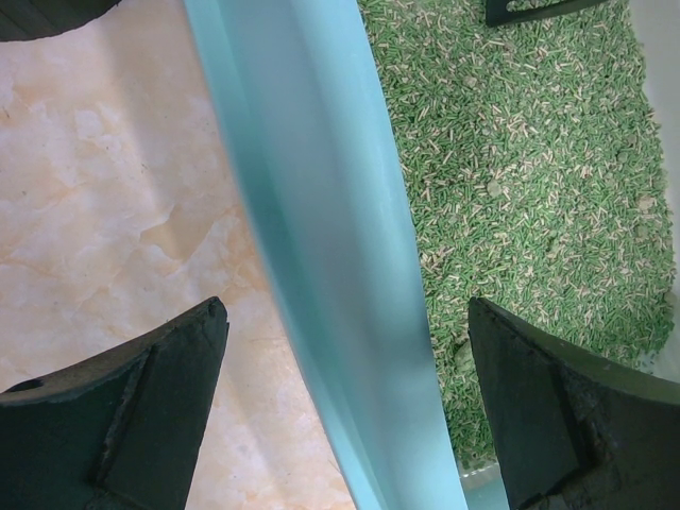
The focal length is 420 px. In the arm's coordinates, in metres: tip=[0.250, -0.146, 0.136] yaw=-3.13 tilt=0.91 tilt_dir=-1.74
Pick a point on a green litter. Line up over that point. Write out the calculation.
Green litter: at (525, 128)
Where the gripper would land: (348, 309)
Gap right in the picture ≈ 0.134 m
Gap up in the picture ≈ 0.102 m
Picture right, in the arm's axes = (cos(yaw), sin(yaw)) = (cos(-3.13), sin(-3.13)) = (-1.000, -0.012)
Picture up, in the arm's axes = (-sin(yaw), cos(yaw)) = (0.012, -1.000)
Move = gap right × picture right + gap up × picture up = 0.134 × (-1.000, -0.012) + 0.102 × (0.012, -1.000) = (-0.133, -0.104) m
Goal = tip + move = (0.250, -0.146) + (-0.133, -0.104) = (0.117, -0.250) m
Length of the move = √((-0.133)² + (-0.104)²) = 0.169 m
Already lined up (within 0.02 m)? 0.169 ≥ 0.02, so no
